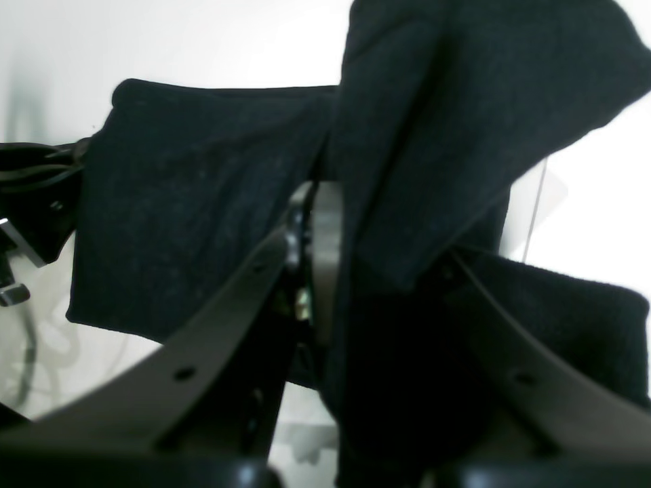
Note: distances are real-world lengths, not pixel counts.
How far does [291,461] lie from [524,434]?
0.226 metres

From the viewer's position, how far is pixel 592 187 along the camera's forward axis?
7.21 inches

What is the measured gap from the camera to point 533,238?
0.192 m

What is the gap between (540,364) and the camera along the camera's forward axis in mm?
59

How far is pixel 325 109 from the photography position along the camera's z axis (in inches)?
8.48

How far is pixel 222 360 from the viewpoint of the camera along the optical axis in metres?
0.060

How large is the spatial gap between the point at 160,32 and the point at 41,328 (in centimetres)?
25.4

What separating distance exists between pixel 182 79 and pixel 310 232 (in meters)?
0.235

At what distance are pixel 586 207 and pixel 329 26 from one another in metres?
0.187

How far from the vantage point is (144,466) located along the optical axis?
39mm

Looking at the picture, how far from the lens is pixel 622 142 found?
17.9 cm

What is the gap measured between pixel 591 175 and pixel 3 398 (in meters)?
0.471

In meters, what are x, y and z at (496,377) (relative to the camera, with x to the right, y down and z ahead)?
(0.027, 0.021, 0.056)

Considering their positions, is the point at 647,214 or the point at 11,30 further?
the point at 11,30

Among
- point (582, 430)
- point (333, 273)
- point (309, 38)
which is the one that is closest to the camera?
point (582, 430)

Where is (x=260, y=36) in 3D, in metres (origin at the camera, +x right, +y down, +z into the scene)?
(-0.043, -0.140, 0.255)

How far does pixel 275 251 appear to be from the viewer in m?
0.097

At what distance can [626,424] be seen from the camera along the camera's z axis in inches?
1.78

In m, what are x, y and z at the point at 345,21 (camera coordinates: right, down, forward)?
(0.013, -0.141, 0.234)

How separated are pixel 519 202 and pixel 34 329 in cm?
37.9

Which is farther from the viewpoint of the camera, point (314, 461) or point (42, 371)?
point (42, 371)

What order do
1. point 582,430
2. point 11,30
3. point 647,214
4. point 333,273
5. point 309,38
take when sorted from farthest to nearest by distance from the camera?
point 11,30 > point 309,38 > point 647,214 > point 333,273 > point 582,430

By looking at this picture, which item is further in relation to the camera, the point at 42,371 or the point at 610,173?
the point at 42,371
